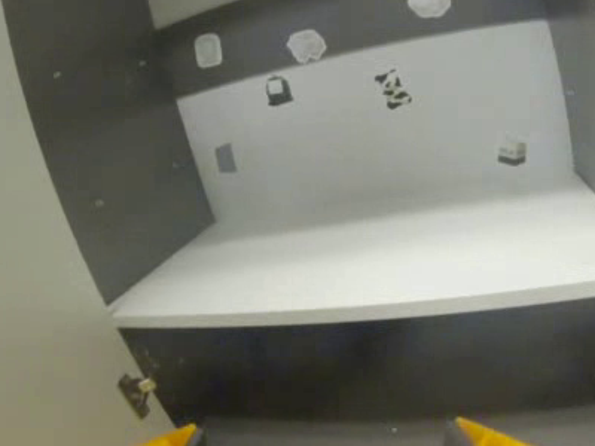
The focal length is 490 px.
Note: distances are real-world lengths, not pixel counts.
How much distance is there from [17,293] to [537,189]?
0.548 m

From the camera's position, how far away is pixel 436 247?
1.419 ft

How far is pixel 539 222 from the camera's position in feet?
1.373

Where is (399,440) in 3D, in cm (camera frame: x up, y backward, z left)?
(-27.8, -47.4, -11.3)

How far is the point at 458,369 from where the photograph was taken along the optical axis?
53.9 centimetres

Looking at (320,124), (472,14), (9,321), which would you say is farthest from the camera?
(320,124)

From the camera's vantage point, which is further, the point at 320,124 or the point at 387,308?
the point at 320,124

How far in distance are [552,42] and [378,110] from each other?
231 millimetres

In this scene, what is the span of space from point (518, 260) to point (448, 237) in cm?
9.0

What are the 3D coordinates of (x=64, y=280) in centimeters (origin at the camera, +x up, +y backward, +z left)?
(-6.1, -41.9, 22.6)

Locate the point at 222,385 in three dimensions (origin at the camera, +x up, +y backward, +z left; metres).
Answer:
(-0.255, -0.619, 0.106)

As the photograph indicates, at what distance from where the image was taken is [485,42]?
477 millimetres

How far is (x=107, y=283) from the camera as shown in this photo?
49.2 cm

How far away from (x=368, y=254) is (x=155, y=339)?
26.9 centimetres

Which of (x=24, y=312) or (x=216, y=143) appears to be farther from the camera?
(x=216, y=143)

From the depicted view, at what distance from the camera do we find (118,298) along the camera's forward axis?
1.655 ft

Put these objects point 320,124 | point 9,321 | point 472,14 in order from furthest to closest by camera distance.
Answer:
point 320,124 → point 472,14 → point 9,321

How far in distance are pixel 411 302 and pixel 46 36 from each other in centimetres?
47.6

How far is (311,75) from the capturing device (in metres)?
0.556

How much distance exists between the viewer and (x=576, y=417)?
410 millimetres

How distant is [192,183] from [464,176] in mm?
361

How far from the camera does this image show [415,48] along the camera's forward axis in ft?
1.658
